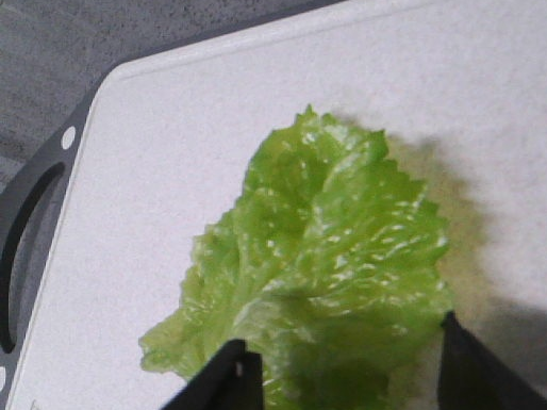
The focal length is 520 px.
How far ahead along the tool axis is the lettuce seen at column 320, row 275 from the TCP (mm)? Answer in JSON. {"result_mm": 22}
